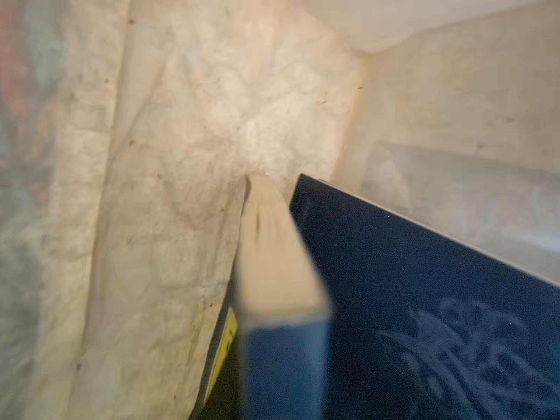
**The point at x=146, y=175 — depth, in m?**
0.084m.

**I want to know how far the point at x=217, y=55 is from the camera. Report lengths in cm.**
8.4cm.

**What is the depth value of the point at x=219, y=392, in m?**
0.062m.

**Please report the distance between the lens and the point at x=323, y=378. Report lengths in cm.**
7.0cm.

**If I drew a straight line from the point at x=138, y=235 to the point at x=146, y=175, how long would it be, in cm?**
2.2cm.

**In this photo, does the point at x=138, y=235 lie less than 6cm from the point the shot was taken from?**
No.

